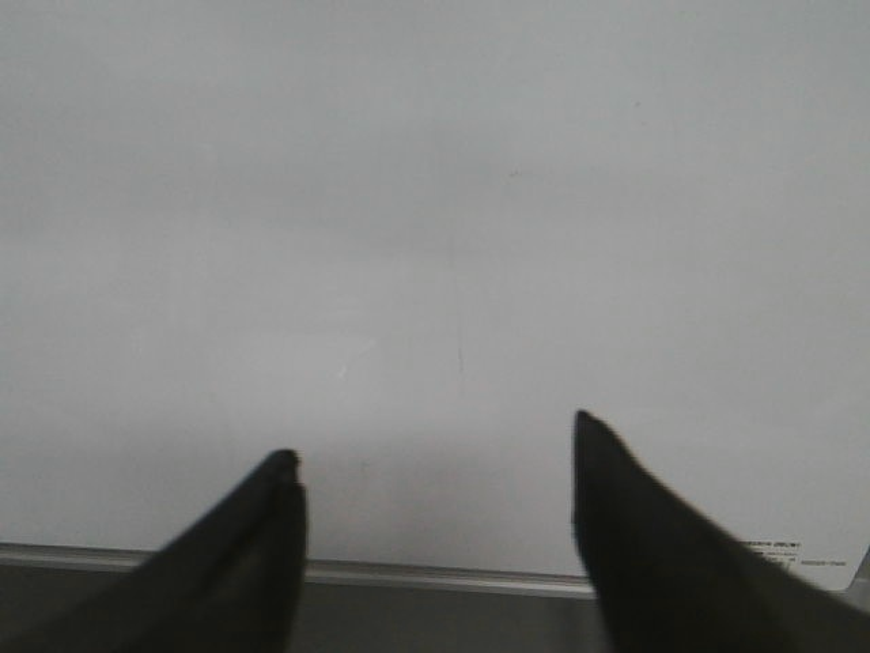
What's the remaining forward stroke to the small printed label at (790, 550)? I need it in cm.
Around 21.5 centimeters

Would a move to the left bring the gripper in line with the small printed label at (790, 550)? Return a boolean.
False

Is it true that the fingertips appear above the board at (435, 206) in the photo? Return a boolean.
False

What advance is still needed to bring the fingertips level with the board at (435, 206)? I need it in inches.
Around 7.5 inches

